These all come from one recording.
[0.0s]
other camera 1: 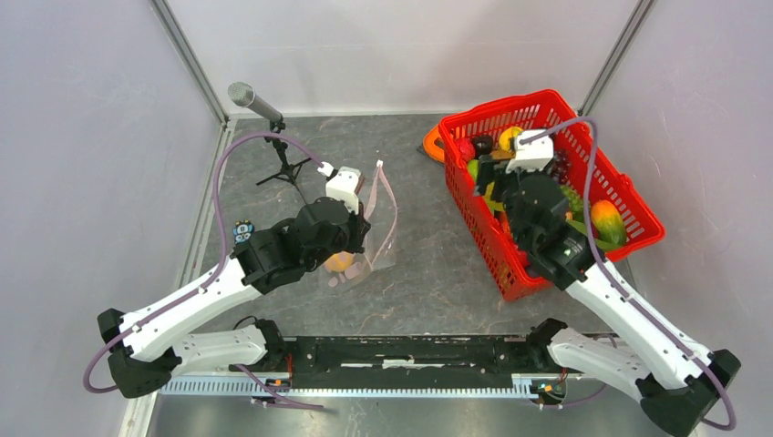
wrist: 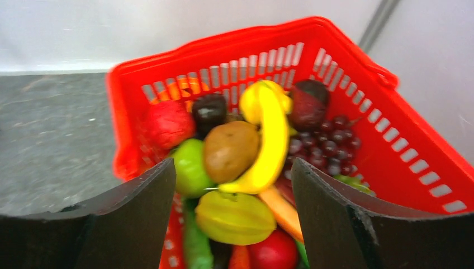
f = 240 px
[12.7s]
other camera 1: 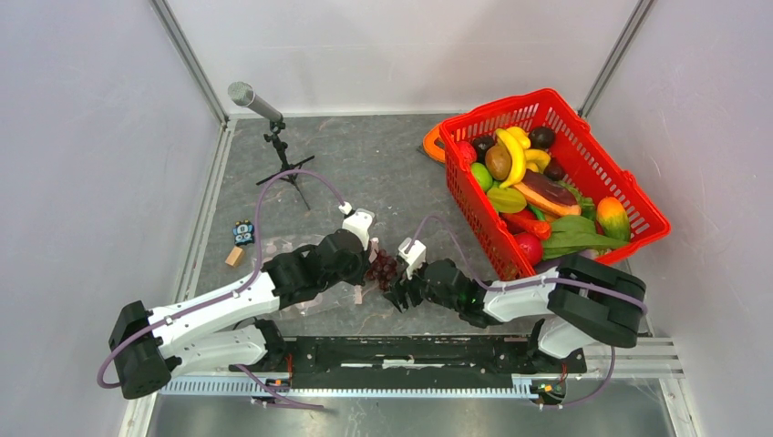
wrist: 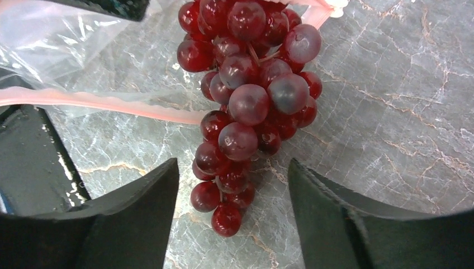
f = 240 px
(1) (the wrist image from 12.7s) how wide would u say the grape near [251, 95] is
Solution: 1.9 centimetres.
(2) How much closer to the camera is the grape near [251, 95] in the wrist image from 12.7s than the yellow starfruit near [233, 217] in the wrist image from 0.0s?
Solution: 16.1 centimetres.
